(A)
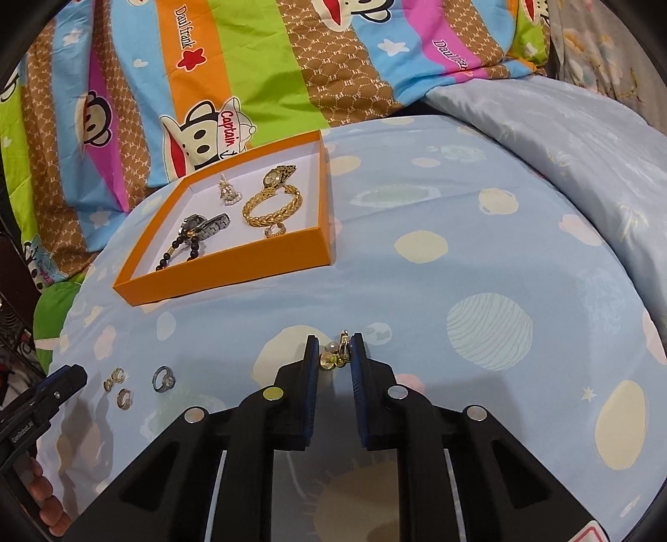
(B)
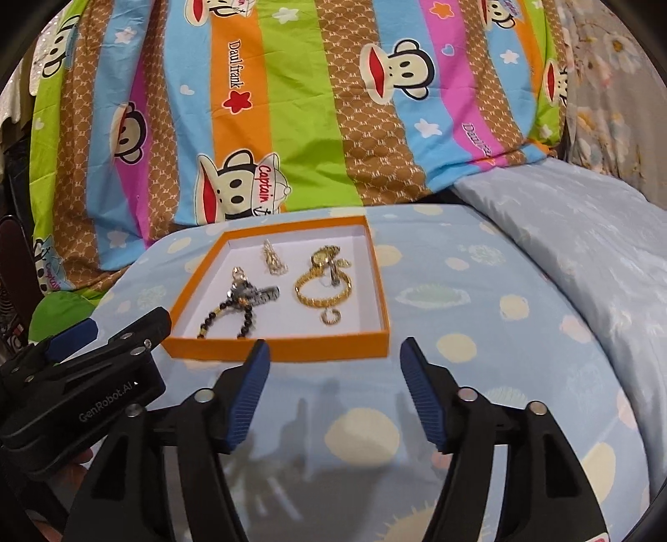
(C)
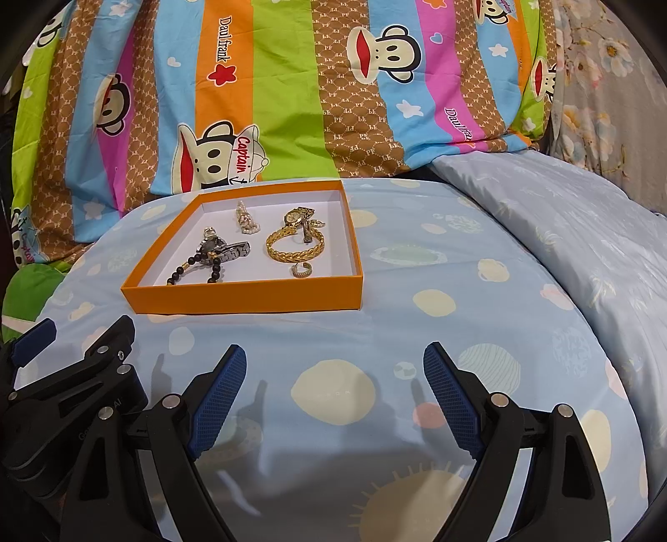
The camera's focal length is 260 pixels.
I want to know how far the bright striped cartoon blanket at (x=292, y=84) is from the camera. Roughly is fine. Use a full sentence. The depth at the bright striped cartoon blanket at (x=292, y=84) is 0.44 m.
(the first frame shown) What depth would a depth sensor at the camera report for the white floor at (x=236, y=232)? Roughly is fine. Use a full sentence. The distance between the lens and the white floor at (x=236, y=232) is 0.23 m.
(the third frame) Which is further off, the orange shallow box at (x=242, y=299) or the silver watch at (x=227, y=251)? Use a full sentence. Of the pair the orange shallow box at (x=242, y=299) and the silver watch at (x=227, y=251), the one farther out is the silver watch.
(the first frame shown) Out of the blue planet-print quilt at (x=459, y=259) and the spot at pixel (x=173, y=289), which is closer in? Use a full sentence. When the blue planet-print quilt at (x=459, y=259) and the spot at pixel (x=173, y=289) are compared by distance to the camera, the closer is the blue planet-print quilt at (x=459, y=259).
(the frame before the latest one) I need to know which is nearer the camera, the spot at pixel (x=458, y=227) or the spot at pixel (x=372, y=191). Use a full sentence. Between the spot at pixel (x=458, y=227) and the spot at pixel (x=372, y=191), the one more in the foreground is the spot at pixel (x=458, y=227).
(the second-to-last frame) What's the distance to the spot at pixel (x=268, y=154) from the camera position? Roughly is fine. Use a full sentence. The range from the camera to the spot at pixel (x=268, y=154) is 0.49 m.
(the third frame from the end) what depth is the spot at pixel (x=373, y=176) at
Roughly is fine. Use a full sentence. In camera coordinates, the spot at pixel (x=373, y=176) has a depth of 0.23 m.
